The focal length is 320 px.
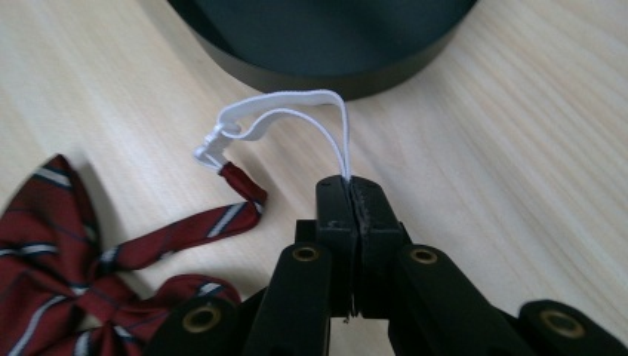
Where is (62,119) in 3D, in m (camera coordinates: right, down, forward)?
(-0.123, -0.029, 0.157)

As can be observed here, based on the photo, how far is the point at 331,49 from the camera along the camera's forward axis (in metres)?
0.157

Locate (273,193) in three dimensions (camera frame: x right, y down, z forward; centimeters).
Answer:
(-1.9, 0.7, 14.9)

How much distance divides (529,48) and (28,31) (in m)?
0.251

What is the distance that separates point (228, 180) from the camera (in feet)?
0.469

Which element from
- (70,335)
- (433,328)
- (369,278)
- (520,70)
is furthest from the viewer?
(520,70)

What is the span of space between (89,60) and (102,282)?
0.360ft

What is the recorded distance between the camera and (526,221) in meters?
0.144

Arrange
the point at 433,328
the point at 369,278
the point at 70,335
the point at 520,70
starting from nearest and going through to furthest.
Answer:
the point at 433,328, the point at 369,278, the point at 70,335, the point at 520,70

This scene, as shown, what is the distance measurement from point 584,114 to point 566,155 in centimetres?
2.2

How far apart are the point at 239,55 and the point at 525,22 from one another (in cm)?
14.2

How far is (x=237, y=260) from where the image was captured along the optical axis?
0.475 feet

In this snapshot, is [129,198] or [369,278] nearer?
[369,278]

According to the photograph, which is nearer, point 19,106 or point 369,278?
point 369,278

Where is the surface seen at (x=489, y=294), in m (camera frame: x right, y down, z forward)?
(0.077, 0.051, 0.140)

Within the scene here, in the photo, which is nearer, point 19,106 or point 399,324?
point 399,324

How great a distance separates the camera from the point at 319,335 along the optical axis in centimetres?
4.9

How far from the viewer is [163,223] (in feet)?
0.485

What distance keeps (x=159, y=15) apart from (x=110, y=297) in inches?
5.34

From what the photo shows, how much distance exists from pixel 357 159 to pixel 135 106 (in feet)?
0.364

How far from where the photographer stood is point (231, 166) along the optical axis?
14.3cm

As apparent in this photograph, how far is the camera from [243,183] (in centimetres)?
14.3

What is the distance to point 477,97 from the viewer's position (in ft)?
0.502
